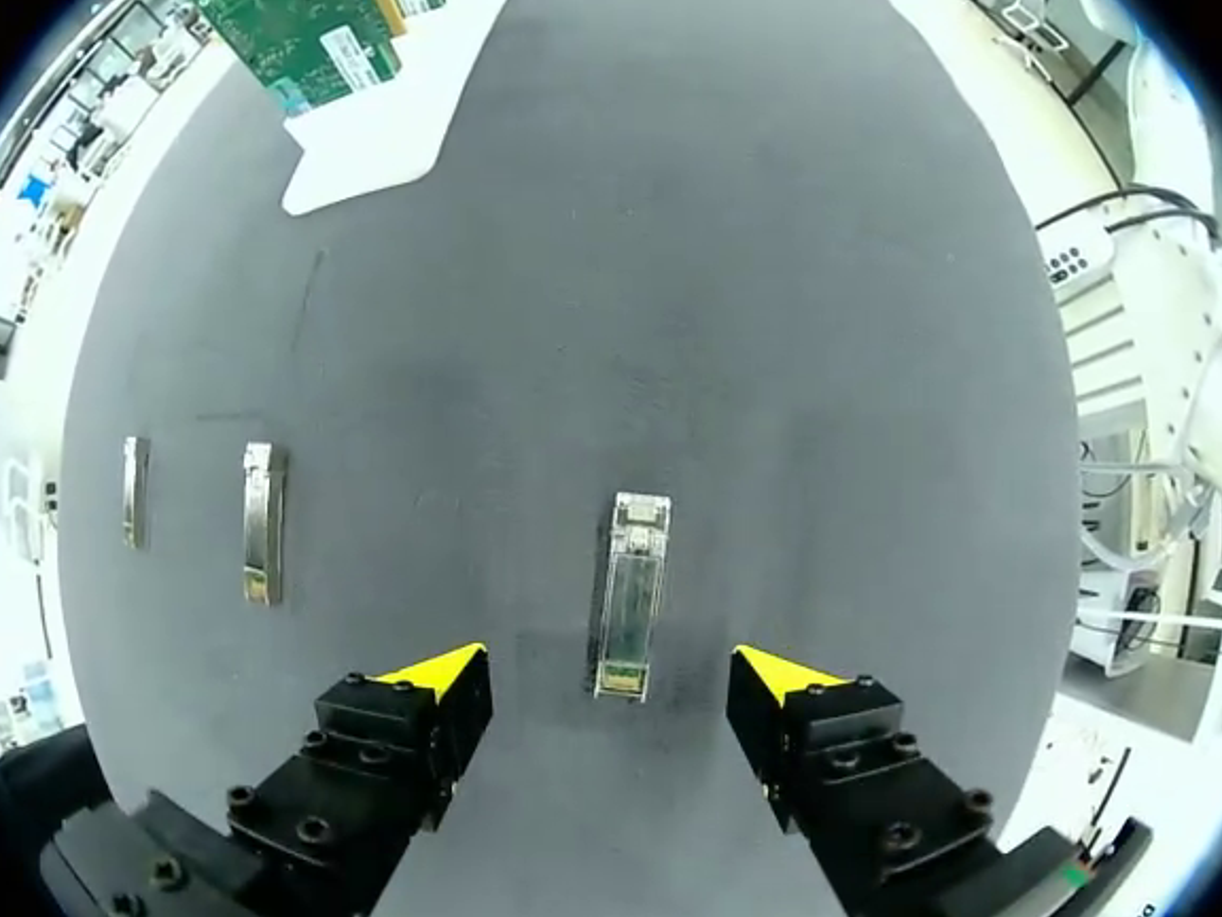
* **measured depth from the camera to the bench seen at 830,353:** 5.0 inches
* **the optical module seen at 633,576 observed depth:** 4.8 inches
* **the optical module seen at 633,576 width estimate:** 0.6 inches
